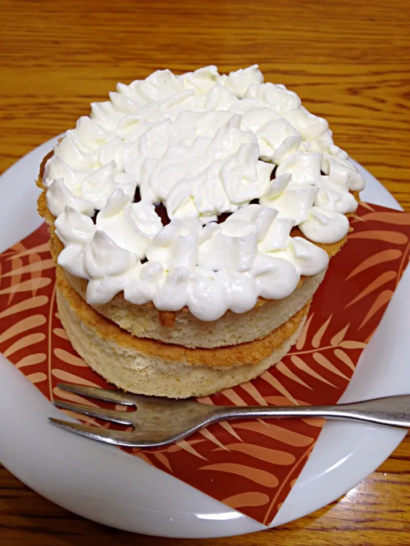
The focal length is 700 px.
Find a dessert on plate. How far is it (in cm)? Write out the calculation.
Position in the image: (194, 227)
Edge pixels: (119, 386), (262, 77)
Apparent size = sqrt((262 - 119)^2 + (386 - 77)^2) = 340 px
True size: about 10.0 cm
Distance from the camera = focal length * true size / apparent size = 700 * 10.0 / 340 = 20.6 cm
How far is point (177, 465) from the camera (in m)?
0.198
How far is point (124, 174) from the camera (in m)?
0.208
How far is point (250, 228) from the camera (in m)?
0.194
